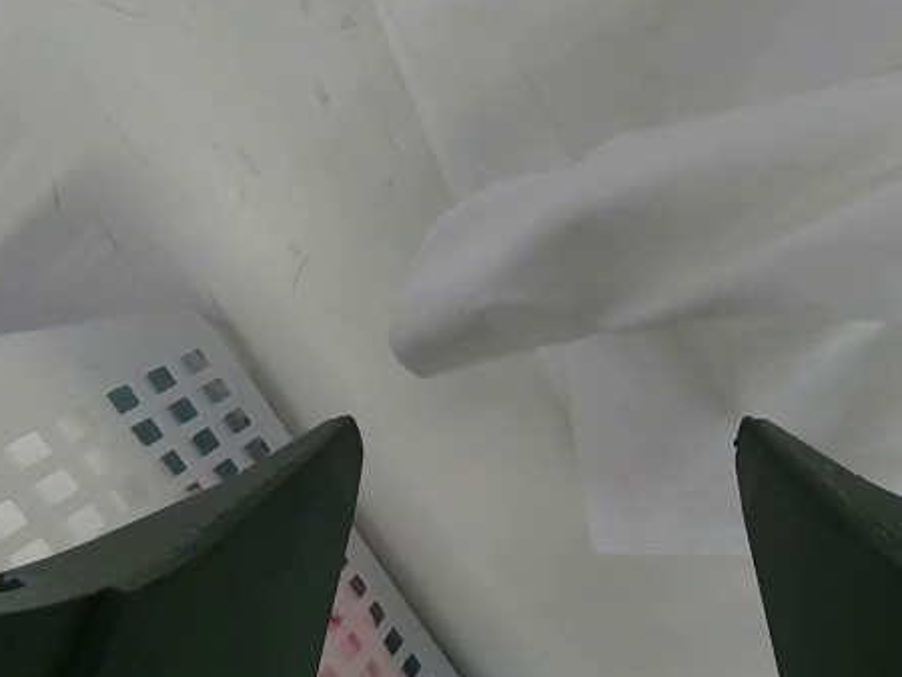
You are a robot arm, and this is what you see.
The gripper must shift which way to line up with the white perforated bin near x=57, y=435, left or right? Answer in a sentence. To reach the white perforated bin, the hand has to go left.
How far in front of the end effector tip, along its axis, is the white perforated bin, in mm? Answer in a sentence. Along where the gripper points, the separation between its tips and the white perforated bin is 18mm.
